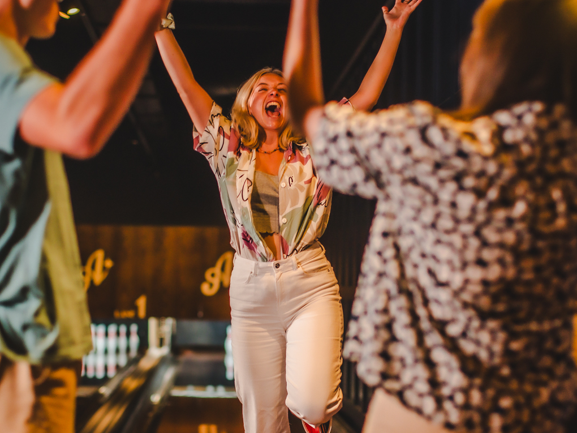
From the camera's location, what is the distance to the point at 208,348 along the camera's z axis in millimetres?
15697

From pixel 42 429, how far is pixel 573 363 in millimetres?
845

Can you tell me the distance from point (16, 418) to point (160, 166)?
11.0 m

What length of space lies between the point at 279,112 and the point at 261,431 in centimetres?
108

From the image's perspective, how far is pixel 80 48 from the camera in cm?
703

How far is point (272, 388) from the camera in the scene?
2.49 metres

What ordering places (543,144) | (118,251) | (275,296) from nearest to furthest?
(543,144)
(275,296)
(118,251)

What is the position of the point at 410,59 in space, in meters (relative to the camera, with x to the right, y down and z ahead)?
(0.79, -1.01, 4.86)

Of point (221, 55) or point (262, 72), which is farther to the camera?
point (221, 55)

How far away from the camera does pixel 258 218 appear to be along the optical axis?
8.25ft

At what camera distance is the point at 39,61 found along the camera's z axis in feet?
24.4

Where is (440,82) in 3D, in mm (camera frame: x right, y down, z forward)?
(792, -695, 3926)

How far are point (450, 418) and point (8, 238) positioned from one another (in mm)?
729

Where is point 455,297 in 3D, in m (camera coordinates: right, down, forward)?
(0.25, 0.12, 1.10)

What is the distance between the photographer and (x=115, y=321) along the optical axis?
12.1 metres

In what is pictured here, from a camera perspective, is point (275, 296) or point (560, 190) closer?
point (560, 190)

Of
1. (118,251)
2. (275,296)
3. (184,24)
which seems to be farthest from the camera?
(118,251)

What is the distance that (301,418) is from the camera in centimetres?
252

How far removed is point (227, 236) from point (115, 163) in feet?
6.76

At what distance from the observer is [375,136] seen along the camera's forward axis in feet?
3.66

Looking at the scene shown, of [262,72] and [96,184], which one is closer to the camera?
[262,72]

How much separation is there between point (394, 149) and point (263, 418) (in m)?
1.61

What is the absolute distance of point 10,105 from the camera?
43.7 inches
